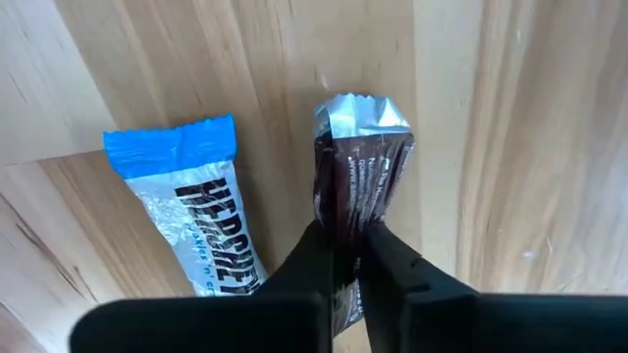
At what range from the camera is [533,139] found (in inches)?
3.56

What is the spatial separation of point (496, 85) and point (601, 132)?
0.116 ft

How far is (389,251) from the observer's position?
77 mm

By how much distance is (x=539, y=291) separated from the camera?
0.120 m

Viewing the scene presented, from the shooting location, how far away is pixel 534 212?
10.2 centimetres

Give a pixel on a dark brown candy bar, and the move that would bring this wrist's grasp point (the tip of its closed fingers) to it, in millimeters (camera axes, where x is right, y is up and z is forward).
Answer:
(358, 168), offset (-1, 21, -31)

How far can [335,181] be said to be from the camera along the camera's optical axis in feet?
0.260

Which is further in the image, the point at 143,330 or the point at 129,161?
the point at 129,161

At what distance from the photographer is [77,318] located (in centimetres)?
13.6

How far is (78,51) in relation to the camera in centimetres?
8.3

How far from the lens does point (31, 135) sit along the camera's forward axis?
95 millimetres

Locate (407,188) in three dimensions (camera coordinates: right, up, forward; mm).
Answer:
(27, -4, 100)

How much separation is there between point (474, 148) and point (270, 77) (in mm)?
62

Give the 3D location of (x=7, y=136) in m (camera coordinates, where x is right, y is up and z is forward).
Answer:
(-0.095, 0.012, 0.095)

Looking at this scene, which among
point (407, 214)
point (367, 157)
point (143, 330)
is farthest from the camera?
point (407, 214)

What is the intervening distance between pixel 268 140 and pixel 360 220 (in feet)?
0.115

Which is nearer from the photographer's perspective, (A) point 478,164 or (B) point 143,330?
(B) point 143,330

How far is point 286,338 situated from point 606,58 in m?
0.100

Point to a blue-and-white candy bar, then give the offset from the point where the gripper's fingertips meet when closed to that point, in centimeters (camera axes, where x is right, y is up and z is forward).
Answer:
(196, 200), offset (-4.5, 1.2, -2.2)
